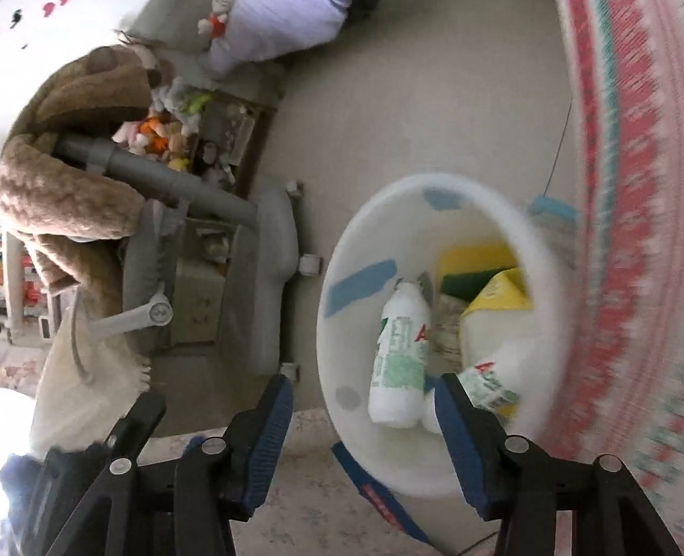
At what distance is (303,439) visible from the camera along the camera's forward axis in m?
0.560

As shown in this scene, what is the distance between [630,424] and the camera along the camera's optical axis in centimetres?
7.2

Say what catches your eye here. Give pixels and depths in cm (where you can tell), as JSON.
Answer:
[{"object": "brown plush coat", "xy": [74, 175]}, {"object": "green label", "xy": [399, 348], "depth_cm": 23.8}]

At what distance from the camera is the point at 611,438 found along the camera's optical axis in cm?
7.6

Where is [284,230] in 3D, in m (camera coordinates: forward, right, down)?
(0.907, -0.160, -0.130)

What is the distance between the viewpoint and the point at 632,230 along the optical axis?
81mm

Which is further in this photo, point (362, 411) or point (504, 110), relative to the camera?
point (504, 110)

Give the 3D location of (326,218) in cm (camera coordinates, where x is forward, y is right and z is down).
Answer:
(88.3, -4.3, -15.9)

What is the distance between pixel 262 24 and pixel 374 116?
47.7 cm

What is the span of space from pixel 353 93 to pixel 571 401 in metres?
0.961

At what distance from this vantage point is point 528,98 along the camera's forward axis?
16.63 inches

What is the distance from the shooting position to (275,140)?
4.320 feet

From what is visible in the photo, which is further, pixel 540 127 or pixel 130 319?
pixel 130 319

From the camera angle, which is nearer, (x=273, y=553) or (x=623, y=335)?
(x=623, y=335)

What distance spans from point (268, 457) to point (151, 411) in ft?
0.355

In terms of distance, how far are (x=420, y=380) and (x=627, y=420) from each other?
0.163 m

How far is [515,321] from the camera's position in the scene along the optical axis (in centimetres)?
19.3

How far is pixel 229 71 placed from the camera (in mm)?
1200
